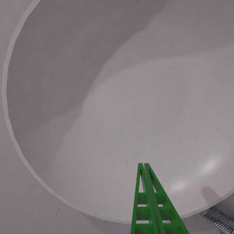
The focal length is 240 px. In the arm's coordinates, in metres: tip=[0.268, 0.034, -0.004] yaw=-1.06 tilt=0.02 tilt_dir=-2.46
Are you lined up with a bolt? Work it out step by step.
Bolt: at (224, 221)
Spot straight below the gripper: (133, 122)
Offset right in the image ≈ 0.088 m
Offset up in the image ≈ -0.094 m
Image right, in the arm's axes = (cos(yaw), sin(yaw)) = (cos(-1.06), sin(-1.06)) = (0.489, -0.872)
Image up, in the arm's axes = (-sin(yaw), cos(yaw)) = (0.872, 0.489)
Move = offset right × image right + offset up × image up = 0.088 × (0.489, -0.872) + (-0.094) × (0.872, 0.489) = (-0.039, -0.123) m
Goal = tip + move = (0.268, 0.034) + (-0.039, -0.123) = (0.229, -0.089) m
Distance to move = √((-0.039)² + (-0.123)²) = 0.129 m
Lined up (within 0.02 m)? 0.129 ≥ 0.02, so no
